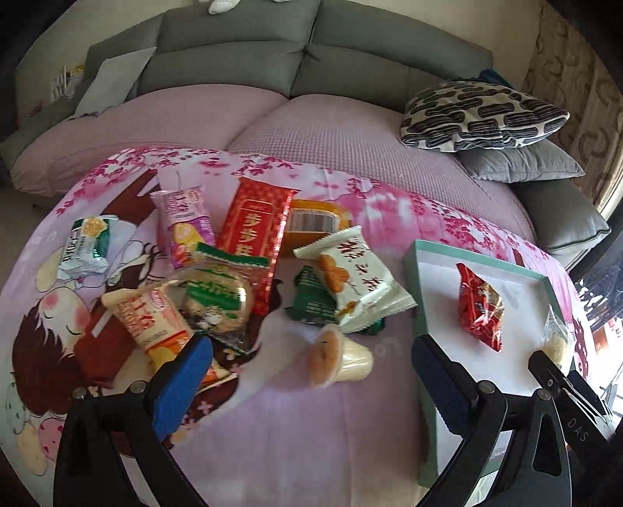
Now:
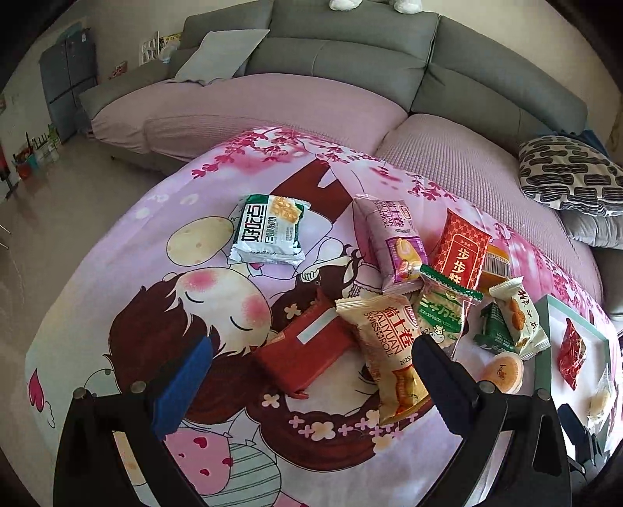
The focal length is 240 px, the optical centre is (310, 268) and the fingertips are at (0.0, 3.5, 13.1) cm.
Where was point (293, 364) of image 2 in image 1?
[87, 355]
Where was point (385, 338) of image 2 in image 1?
[127, 322]
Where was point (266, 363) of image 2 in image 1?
[78, 358]
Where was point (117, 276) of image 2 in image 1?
[13, 309]
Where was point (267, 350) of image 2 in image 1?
[77, 347]
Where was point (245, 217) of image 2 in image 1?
[68, 242]
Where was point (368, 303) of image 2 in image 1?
[122, 293]
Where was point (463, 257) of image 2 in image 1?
[253, 223]
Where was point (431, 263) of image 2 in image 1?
[217, 239]
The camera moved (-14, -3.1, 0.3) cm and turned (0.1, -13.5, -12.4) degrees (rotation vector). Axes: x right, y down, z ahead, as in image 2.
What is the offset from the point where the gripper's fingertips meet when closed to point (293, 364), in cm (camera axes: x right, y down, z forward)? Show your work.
In image 1: (87, 355)
Lens distortion: too large to triangulate
Depth ≈ 15.1 cm
Right of the camera ≈ -1.1 cm
Down from the camera ≈ 6.4 cm
From the fingertips = (right, down, depth) − fingertips = (-1.1, 6.4, 15.1) − (0.0, 3.5, 13.1) = (-1.1, 2.9, 2.0) cm
Is that point where the fingertips would close? no
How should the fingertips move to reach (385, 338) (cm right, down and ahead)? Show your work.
In image 1: (127, 322)
Lens distortion: too large to triangulate
Depth ≈ 14.2 cm
Right of the camera ≈ 4.7 cm
Down from the camera ≈ 4.4 cm
From the fingertips = (right, down, depth) − fingertips = (4.7, 4.4, 14.2) − (0.0, 3.5, 13.1) = (4.7, 0.9, 1.1) cm
Is that point where the fingertips would close? maybe
